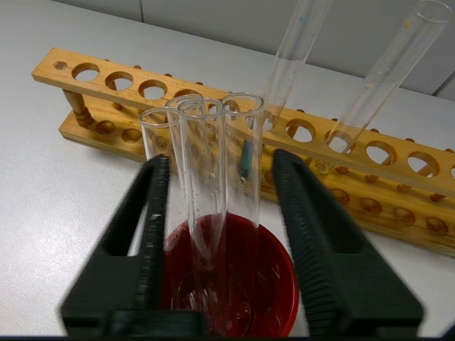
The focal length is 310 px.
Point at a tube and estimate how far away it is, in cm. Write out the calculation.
Position in the image: (277, 79)
Opposite edges: (276, 55), (301, 66)
Size in the image = sqrt((301 - 276)^2 + (66 - 55)^2) = 27 px
Physical size ≈ 1.6 cm
Depth = focal length * physical size / size in the image = 310 * 1.6 / 27 = 18.4 cm
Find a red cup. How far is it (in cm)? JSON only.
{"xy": [276, 291], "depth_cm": 17.8}
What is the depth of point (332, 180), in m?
0.293
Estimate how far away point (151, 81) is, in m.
0.250
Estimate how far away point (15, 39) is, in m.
0.411
